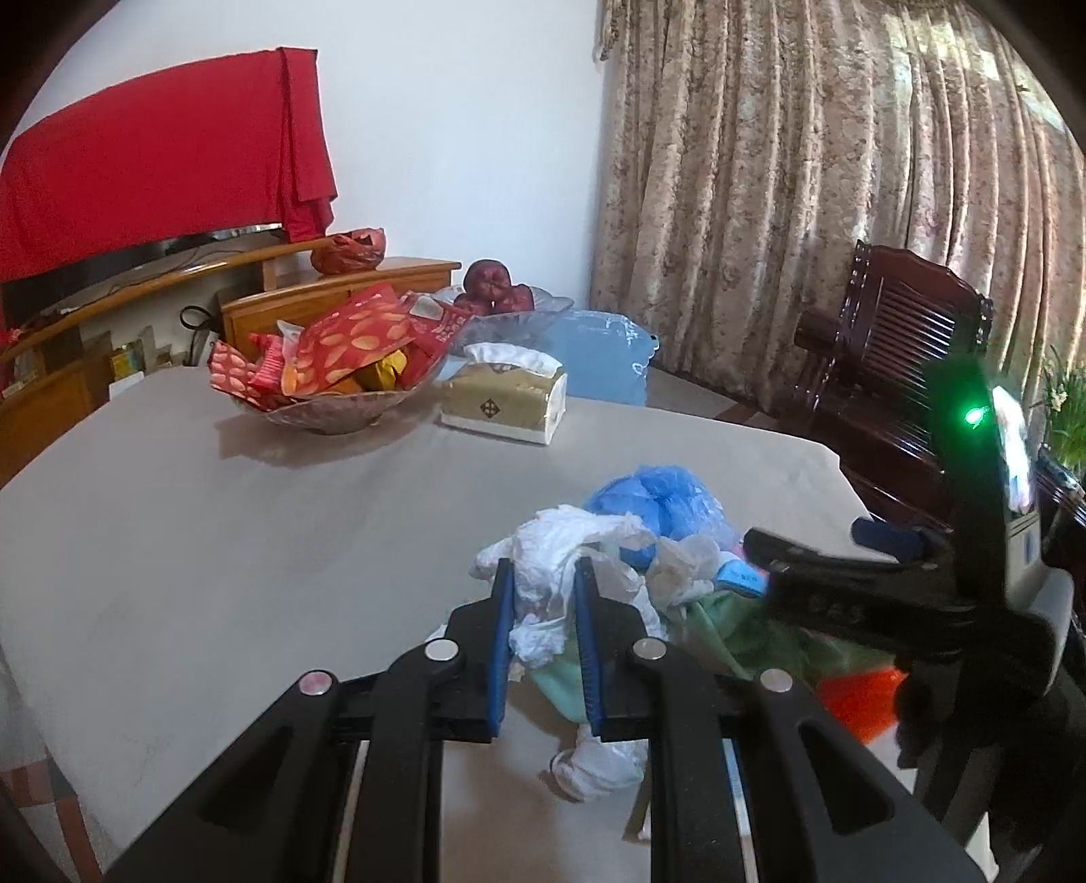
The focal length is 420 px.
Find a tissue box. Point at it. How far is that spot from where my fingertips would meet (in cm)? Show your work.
Where the fingertips would meet: pixel (543, 571), depth ≈ 13.1 cm
Tissue box: pixel (495, 400), depth ≈ 40.9 cm
Forward = object depth - fingertip depth = 40.9 - 13.1 = 27.8 cm
Right of the fingertips ≈ -4.7 cm
Down from the fingertips ≈ -9.6 cm
Distance = √(forward² + right² + down²) = √(27.8² + (-4.7)² + (-9.6)²) = 29.8 cm
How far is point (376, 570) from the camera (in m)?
0.265
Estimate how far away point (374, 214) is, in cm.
138.2
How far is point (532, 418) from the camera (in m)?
0.407
